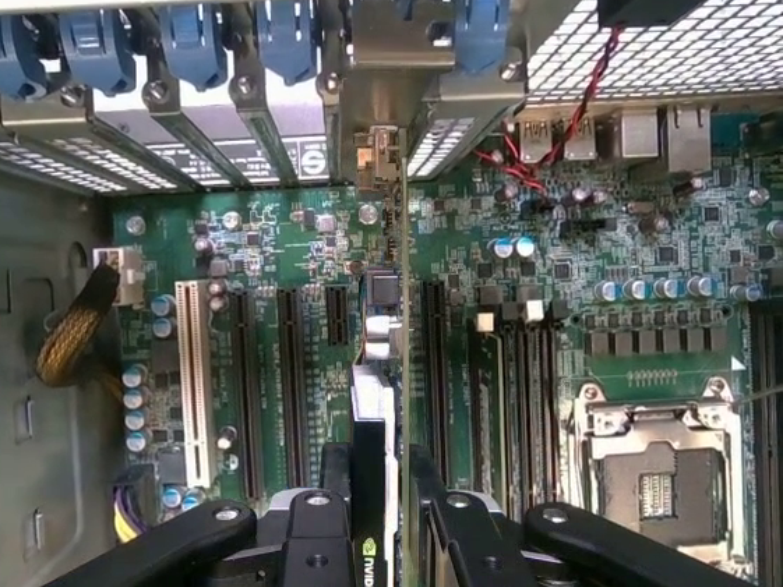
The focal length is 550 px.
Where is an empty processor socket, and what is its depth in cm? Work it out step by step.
Location: (659, 481)
Edge pixels: (579, 468), (741, 478)
Apparent span = √((741 − 579)² + (478 − 468)²) = 162 px
Actual span ≈ 7.2 cm
Depth = focal length × actual span ÷ apparent span = 550 × 7.2 ÷ 162 = 24.4 cm
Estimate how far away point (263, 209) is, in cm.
23.6
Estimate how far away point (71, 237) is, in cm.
21.6
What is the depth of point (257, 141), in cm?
16.0
